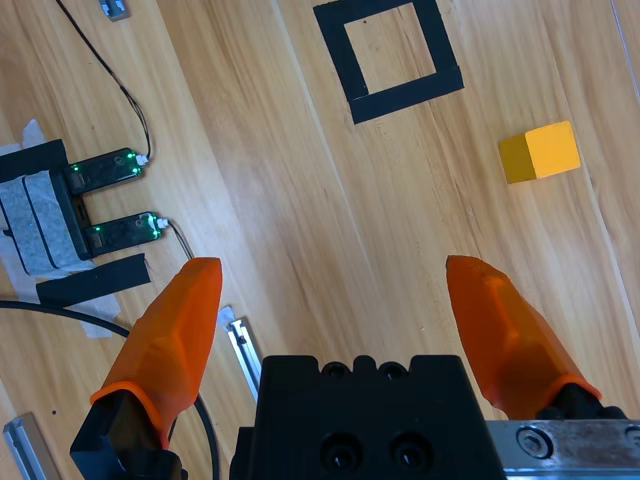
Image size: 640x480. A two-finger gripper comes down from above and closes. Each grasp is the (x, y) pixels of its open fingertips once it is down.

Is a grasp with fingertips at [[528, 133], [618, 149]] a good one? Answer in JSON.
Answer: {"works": false, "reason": "finger_hits_object"}

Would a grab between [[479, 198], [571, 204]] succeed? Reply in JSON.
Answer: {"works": false, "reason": "slips"}

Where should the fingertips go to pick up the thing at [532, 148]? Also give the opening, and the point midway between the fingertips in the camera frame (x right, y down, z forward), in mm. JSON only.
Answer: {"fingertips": [[514, 116], [543, 195]], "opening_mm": 72, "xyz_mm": [181, -79, 336]}

